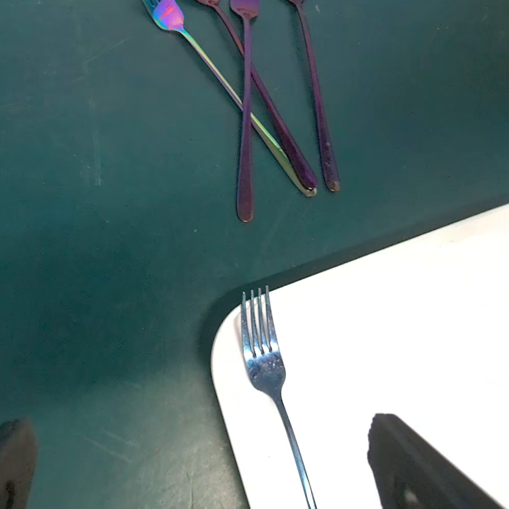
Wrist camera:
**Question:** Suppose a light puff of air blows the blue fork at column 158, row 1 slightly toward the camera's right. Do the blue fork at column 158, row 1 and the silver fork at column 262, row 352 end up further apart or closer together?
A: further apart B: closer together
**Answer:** B

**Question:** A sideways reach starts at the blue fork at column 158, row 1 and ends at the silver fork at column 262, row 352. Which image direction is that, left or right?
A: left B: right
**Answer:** B

